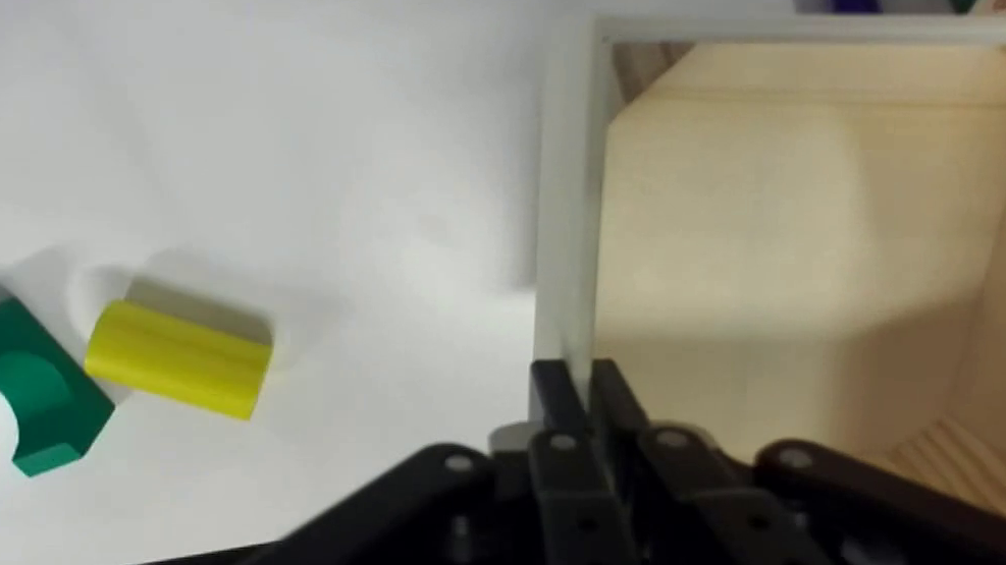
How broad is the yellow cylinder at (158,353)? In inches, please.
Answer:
1.1 inches
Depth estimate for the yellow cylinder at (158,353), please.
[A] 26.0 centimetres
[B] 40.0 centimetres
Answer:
[A] 26.0 centimetres
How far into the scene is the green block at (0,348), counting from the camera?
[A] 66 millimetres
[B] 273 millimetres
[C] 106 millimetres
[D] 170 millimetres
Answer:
[B] 273 millimetres
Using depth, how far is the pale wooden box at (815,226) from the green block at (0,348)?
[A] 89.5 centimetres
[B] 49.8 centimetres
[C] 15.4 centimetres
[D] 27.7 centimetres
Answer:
[D] 27.7 centimetres
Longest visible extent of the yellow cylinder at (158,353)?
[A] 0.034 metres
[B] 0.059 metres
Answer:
[B] 0.059 metres
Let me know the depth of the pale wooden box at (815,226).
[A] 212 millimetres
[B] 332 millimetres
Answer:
[A] 212 millimetres
